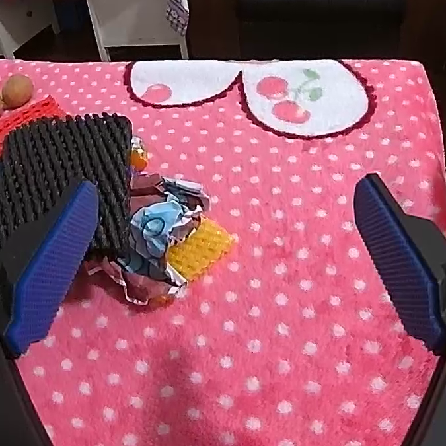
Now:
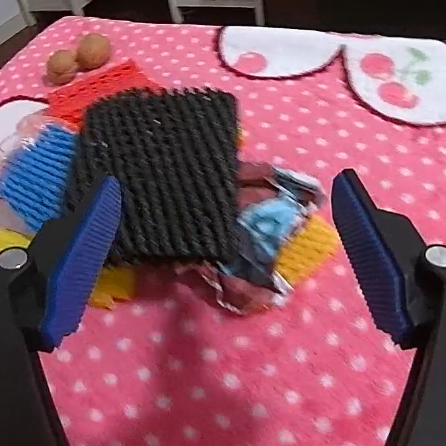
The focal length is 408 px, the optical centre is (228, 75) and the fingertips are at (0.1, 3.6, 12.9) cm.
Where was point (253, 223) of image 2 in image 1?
[143, 223]
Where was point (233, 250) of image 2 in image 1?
[128, 246]
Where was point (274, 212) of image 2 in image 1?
[160, 213]
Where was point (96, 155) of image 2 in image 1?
[13, 173]
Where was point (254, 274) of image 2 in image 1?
[152, 270]
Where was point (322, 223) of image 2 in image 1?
[214, 226]
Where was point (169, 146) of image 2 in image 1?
[72, 163]
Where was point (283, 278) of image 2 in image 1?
[179, 273]
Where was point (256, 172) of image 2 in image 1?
[147, 182]
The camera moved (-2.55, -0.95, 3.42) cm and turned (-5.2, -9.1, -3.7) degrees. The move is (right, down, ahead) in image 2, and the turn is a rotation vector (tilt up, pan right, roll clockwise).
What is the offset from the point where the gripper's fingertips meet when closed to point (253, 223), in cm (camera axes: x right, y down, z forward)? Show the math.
Match in image 1: (143, 223)
Lens distortion: too large to triangulate
Depth ≈ 16.4 cm
Right of the camera ≈ 1.1 cm
Down from the camera ≈ 6.2 cm
Offset = (right, down, depth) − fingertips = (1.1, 6.2, 16.4) − (0.1, 3.6, 12.9) = (1.0, 2.6, 3.5) cm
Between the fingers? no
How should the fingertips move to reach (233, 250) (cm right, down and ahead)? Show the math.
Match in image 1: (128, 246)
Lens distortion: large, but it mostly cancels out here
Without the rotation = (128, 246) rotated by (5.2, 9.1, 3.7) degrees = (188, 196)
Parallax in y = 196 − 250 = -54 px
Pixels from centre = 196 − 75 = 121 px
Depth = (focal length × move down − pixels from centre × move ahead) ÷ parallax = (408 × (-0.95) − 121 × 3.42) ÷ (-54) = (-387.6 − 413.82) ÷ (-54) = -801.42 ÷ (-54) = 14.8 cm
Right of the camera ≈ 0.2 cm
Down from the camera ≈ 6.8 cm
Offset = (right, down, depth) − fingertips = (0.2, 6.8, 14.8) − (0.1, 3.6, 12.9) = (0.1, 3.2, 1.9) cm
Between the fingers? no
